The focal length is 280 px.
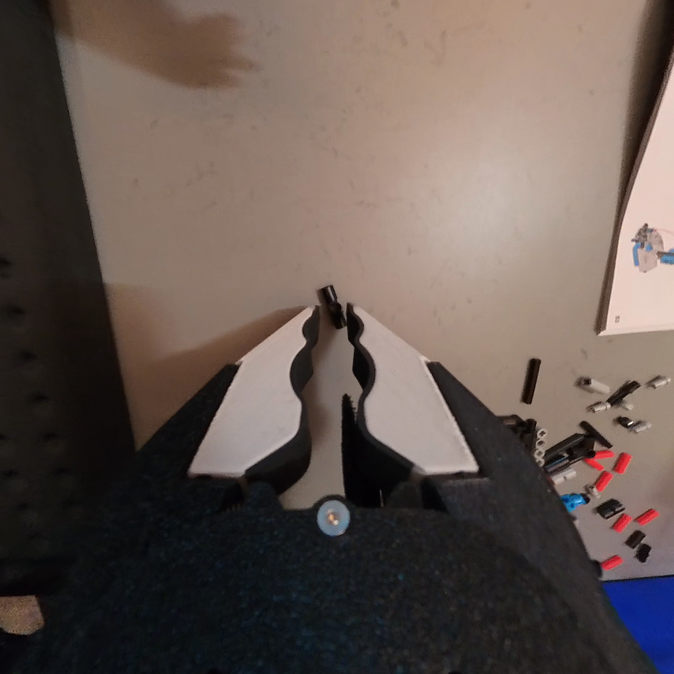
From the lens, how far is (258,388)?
0.09 meters

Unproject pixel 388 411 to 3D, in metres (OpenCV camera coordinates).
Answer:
(0.014, 0.020, 0.078)

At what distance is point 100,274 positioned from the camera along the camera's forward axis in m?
0.14

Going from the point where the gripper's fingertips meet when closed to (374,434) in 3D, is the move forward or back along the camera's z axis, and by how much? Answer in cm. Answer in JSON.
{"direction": "back", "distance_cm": 8.1}

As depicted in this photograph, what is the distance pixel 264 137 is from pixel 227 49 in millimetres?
37

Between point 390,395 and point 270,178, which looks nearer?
point 390,395

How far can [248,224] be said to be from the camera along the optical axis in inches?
5.79

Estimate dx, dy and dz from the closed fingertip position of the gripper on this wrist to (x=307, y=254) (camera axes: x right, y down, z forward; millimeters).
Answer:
(-15, -30, 1)

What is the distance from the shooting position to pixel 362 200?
0.15m

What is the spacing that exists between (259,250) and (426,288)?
0.10m

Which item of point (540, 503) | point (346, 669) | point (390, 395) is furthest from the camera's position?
point (390, 395)

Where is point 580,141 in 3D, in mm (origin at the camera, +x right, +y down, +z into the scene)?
(130, -104, 151)

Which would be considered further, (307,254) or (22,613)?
(22,613)

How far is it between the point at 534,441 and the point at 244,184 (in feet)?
0.79

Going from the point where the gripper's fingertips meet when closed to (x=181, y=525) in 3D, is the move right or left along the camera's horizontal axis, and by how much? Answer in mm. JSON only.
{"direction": "left", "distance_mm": 29}

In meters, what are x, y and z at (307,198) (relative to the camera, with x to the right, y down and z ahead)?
(-0.015, -0.072, 0.146)

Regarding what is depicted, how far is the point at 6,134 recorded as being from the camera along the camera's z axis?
11.3 cm

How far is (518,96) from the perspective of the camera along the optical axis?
0.14 meters

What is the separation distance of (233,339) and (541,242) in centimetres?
18.6

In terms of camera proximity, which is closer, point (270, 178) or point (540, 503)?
point (540, 503)

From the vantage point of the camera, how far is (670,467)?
21.7 centimetres

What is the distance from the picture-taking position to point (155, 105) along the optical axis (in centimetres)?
13.0

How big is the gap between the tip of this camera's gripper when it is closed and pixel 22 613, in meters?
0.29

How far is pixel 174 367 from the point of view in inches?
6.41

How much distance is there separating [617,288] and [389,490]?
0.649 ft

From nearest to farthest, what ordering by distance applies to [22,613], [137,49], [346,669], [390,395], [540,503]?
[346,669]
[540,503]
[390,395]
[137,49]
[22,613]
